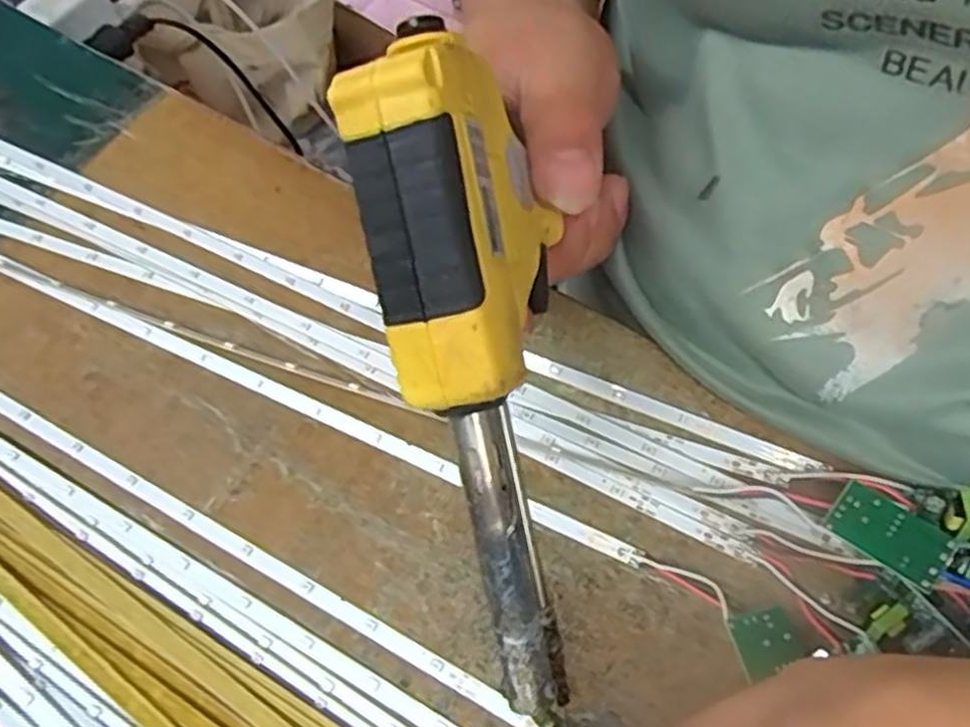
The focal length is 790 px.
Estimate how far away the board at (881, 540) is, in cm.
23.9
